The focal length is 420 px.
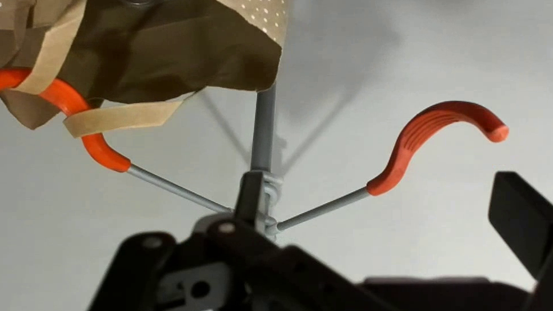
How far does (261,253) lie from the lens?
10.1 centimetres

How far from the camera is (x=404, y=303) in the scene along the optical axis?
8.9 cm

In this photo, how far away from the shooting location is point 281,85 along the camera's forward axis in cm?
84.7

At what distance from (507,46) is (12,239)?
102.1cm

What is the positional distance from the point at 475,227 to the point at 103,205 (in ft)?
2.02

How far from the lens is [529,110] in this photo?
79.7cm

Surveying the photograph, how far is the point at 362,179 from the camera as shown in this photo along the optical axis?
0.72 metres

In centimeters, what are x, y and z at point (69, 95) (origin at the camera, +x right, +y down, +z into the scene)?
(-16.0, -4.7, 33.7)

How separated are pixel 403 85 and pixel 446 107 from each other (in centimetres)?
57.2

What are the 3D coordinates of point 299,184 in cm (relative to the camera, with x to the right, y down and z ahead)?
(3.9, 5.1, 72.1)

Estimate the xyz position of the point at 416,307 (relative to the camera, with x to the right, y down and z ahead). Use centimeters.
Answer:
(3.0, 3.2, 8.8)

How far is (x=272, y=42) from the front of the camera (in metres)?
0.36

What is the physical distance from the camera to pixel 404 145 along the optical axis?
12.71 inches

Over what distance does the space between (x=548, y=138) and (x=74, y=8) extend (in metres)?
0.80

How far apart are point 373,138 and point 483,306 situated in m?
0.70

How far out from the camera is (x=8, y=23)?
398 mm

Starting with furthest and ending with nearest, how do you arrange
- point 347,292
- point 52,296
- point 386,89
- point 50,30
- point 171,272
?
point 386,89 > point 52,296 > point 50,30 > point 171,272 > point 347,292

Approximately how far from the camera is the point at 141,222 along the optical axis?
69.8 centimetres

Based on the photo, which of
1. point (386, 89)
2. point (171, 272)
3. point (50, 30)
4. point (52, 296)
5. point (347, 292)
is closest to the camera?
point (347, 292)

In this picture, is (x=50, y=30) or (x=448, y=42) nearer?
(x=50, y=30)

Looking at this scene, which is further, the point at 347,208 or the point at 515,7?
the point at 515,7

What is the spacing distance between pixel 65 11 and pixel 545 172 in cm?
76.3

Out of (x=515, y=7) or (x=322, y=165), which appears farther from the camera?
(x=515, y=7)
